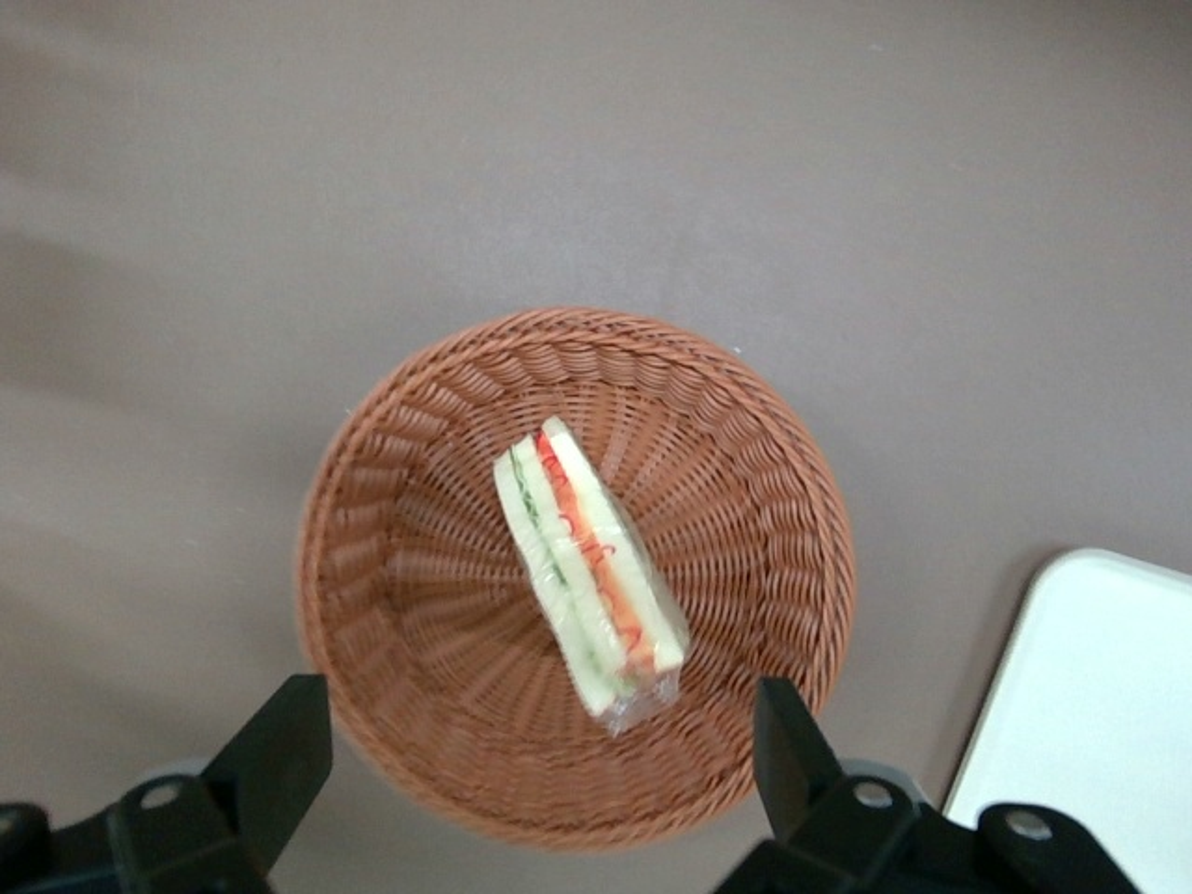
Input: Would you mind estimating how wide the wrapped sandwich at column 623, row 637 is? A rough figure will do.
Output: 54mm.
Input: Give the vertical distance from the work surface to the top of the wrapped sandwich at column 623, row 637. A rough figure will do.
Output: 130mm.
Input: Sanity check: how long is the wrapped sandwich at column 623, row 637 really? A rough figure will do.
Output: 153mm.
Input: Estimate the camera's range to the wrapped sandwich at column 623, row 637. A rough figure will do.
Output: 311mm.
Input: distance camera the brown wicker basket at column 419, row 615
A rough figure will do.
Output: 420mm.
